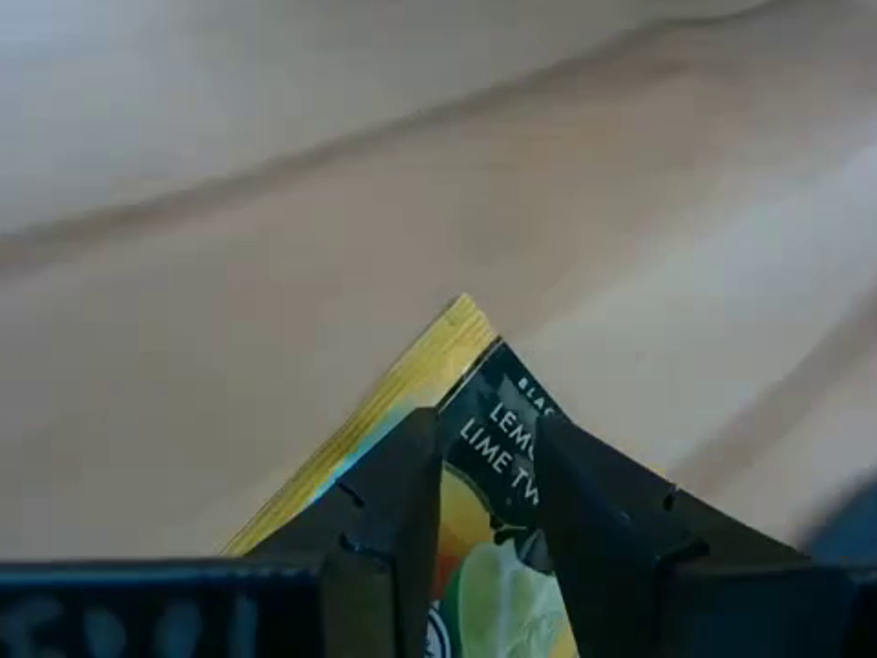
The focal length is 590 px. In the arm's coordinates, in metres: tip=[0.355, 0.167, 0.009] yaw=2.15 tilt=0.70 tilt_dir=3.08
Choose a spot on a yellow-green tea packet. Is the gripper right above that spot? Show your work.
Yellow-green tea packet: pixel (468, 375)
Where the gripper would land: (491, 437)
Error right in the picture ≈ -0.009 m
Error up in the picture ≈ 0.010 m
Picture right, in the arm's axes = (cos(yaw), sin(yaw)) = (cos(2.15), sin(2.15)) = (-0.547, 0.837)
Picture up, in the arm's axes = (-sin(yaw), cos(yaw)) = (-0.837, -0.547)
Move = error right × picture right + error up × picture up = -0.009 × (-0.547, 0.837) + 0.010 × (-0.837, -0.547) = (-0.003, -0.013) m
New position = tip + move = (0.355, 0.167) + (-0.003, -0.013) = (0.352, 0.154) m
Distance to move = √((-0.003)² + (-0.013)²) = 0.013 m
Lined up (within 0.02 m)? 0.013 < 0.02, so yes
